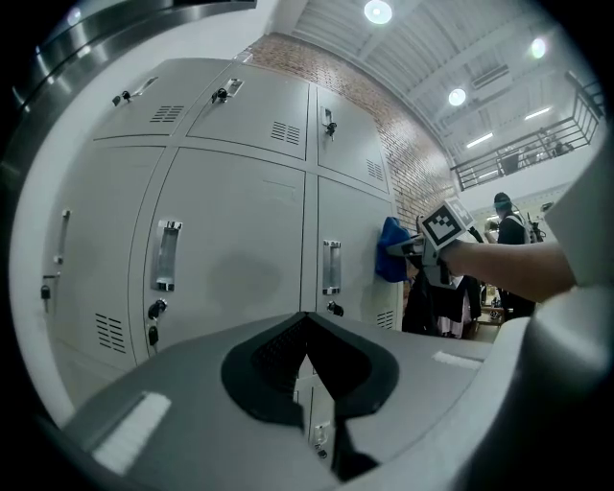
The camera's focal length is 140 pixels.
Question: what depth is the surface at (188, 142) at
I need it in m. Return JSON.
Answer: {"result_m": 0.199}

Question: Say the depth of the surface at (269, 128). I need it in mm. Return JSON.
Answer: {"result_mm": 277}

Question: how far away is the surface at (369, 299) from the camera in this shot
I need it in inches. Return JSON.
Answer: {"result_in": 12.3}

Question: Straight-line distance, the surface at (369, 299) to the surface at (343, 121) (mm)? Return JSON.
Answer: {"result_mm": 563}

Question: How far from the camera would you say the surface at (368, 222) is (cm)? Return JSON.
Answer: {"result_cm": 35.1}

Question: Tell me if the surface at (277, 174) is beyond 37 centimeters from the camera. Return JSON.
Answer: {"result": false}

